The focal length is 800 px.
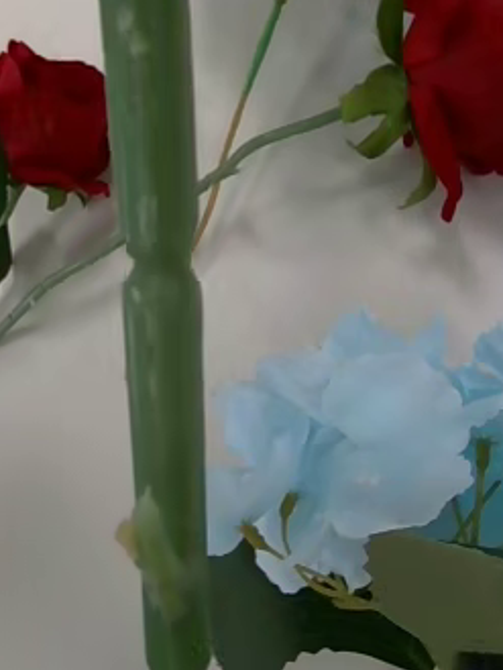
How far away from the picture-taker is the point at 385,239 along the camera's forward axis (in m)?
0.314

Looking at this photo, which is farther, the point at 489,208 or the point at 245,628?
the point at 489,208

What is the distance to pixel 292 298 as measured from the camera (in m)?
0.327

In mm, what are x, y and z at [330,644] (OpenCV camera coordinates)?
(21, 84, 226)

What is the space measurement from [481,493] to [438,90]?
13.1 cm

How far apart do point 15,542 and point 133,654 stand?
81 mm

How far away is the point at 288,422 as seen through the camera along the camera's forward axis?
0.216 meters

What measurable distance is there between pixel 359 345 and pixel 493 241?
11.4cm

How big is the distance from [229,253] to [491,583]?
19.1 centimetres

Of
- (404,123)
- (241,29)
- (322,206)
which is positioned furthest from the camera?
(241,29)

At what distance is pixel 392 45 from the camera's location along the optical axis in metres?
0.277

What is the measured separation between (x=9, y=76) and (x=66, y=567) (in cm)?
22.4

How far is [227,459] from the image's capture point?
32.2cm

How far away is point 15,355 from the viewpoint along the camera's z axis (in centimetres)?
39.5

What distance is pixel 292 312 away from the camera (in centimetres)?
32.5

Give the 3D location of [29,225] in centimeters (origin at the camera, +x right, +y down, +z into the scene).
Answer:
(-11.8, -5.9, 41.6)

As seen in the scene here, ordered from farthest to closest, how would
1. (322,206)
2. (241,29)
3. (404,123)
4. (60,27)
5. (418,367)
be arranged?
1. (60,27)
2. (241,29)
3. (322,206)
4. (404,123)
5. (418,367)

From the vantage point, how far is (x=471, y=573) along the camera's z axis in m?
0.187

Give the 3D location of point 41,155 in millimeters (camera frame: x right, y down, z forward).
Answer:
(-99, -85, 367)

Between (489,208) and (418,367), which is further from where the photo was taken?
(489,208)

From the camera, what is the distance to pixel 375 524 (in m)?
0.171

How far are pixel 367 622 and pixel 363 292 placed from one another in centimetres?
12.9
